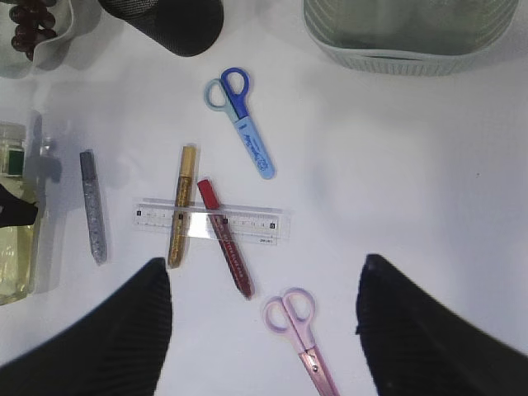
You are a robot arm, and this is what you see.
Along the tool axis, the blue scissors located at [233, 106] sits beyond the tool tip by 31.5cm.
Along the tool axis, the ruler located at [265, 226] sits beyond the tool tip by 25.2cm.
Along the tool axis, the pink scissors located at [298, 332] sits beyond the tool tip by 19.4cm.
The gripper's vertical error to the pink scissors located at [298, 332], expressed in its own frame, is 21.8cm down.
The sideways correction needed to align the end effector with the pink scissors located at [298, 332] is 3.8cm to the right.
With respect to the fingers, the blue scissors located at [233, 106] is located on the left.
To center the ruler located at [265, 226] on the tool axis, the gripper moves 0.8cm to the right and 13.6cm down.
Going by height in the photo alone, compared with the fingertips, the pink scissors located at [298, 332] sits lower.
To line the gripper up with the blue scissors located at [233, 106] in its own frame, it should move 2.3cm to the left and 2.9cm down.
